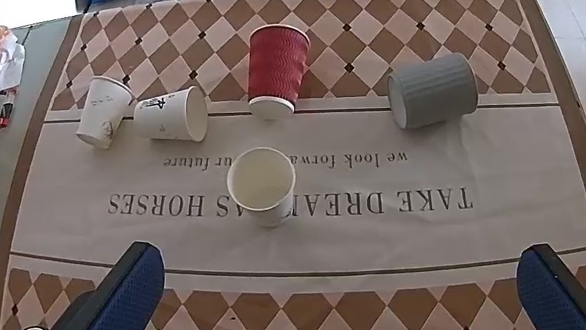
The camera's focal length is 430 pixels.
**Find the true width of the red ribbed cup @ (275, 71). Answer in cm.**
about 7.6 cm

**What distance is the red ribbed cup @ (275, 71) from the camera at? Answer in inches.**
about 22.0 in

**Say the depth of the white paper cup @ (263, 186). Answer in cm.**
about 49.3 cm

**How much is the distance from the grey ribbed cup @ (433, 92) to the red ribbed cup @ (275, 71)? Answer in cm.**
about 20.7 cm

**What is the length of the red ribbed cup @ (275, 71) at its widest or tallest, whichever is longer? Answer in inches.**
about 5.2 in

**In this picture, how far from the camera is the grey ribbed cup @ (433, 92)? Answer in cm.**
about 53.2 cm

